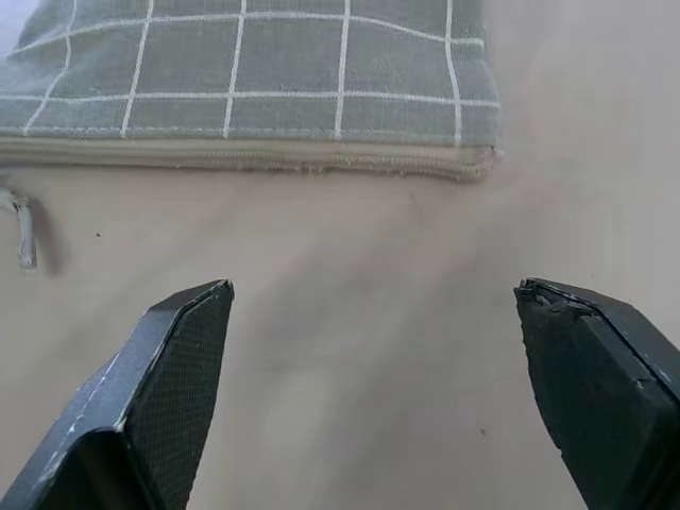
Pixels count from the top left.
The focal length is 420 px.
The camera is separated from the spot at pixel x=448, y=46 by 6.0 in.
The camera is separated from the spot at pixel x=36, y=124 by 6.1 in.
The camera is separated from the spot at pixel x=516, y=148 by 6.0 in.
